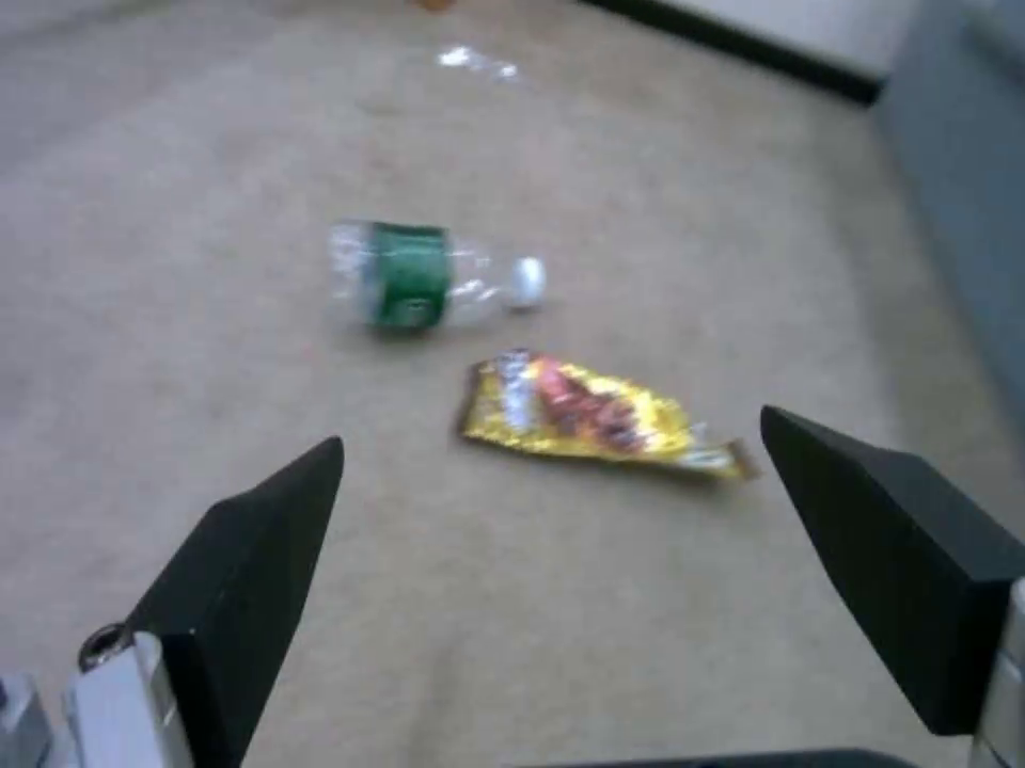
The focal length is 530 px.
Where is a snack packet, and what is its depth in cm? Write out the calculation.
Position in the image: (532, 403)
Edge pixels: (469, 388), (746, 453)
Apparent size = sqrt((746 - 469)^2 + (453 - 388)^2) = 285 px
True size ≈ 20.4 cm
Depth = focal length * true size / apparent size = 530 * 20.4 / 285 = 37.9 cm
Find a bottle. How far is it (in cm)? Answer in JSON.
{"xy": [407, 278], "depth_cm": 37.7}
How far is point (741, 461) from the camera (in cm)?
37.3
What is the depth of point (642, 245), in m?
0.578
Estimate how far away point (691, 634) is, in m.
0.314
